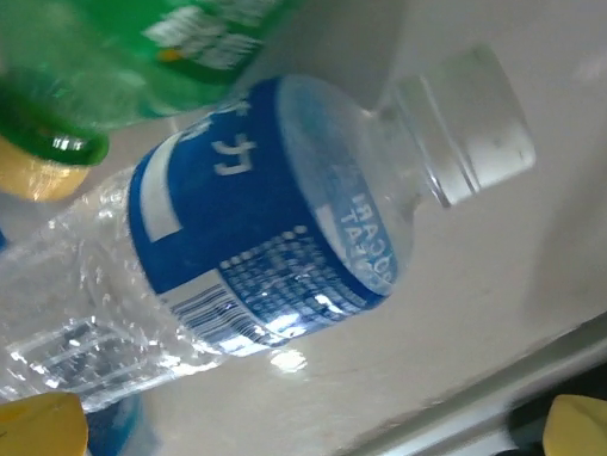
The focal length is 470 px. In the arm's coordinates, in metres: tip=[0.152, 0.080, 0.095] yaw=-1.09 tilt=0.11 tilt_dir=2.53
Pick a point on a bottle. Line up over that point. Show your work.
Bottle: pixel (260, 229)
Going straight down, the gripper lands at: (325, 339)
Offset right in the picture ≈ -0.014 m
Offset up in the picture ≈ 0.032 m
Picture right, in the arm's axes = (cos(yaw), sin(yaw)) = (cos(-1.09), sin(-1.09)) = (0.462, -0.887)
Picture up, in the arm's axes = (-sin(yaw), cos(yaw)) = (0.887, 0.462)
Move = offset right × picture right + offset up × picture up = -0.014 × (0.462, -0.887) + 0.032 × (0.887, 0.462) = (0.022, 0.027) m
Goal = tip + move = (0.152, 0.080) + (0.022, 0.027) = (0.174, 0.107) m
Length of the move = √(0.022² + 0.027²) = 0.035 m
Lined up already (within 0.02 m)? 0.035 ≥ 0.02, so no
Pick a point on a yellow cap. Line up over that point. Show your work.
Yellow cap: pixel (19, 173)
Going straight down, the gripper lands at: (325, 339)
Offset right in the picture ≈ -0.080 m
Offset up in the picture ≈ 0.034 m
Picture right, in the arm's axes = (cos(yaw), sin(yaw)) = (cos(-1.09), sin(-1.09)) = (0.462, -0.887)
Picture up, in the arm's axes = (-sin(yaw), cos(yaw)) = (0.887, 0.462)
Move = offset right × picture right + offset up × picture up = -0.080 × (0.462, -0.887) + 0.034 × (0.887, 0.462) = (-0.007, 0.087) m
Goal = tip + move = (0.152, 0.080) + (-0.007, 0.087) = (0.145, 0.167) m
Length of the move = √((-0.007)² + 0.087²) = 0.087 m
Lined up already (within 0.02 m)? 0.087 ≥ 0.02, so no
